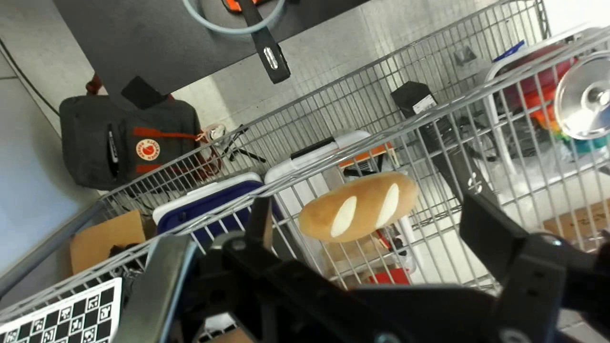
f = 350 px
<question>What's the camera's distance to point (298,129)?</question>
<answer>Roughly 112.8 centimeters.</answer>
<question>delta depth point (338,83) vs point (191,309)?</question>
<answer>Roughly 93.7 centimeters.</answer>
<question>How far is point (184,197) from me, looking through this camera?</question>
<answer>Roughly 88.9 centimeters.</answer>
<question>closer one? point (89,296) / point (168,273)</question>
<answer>Point (168,273).</answer>
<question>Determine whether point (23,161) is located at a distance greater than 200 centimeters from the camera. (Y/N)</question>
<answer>N.</answer>
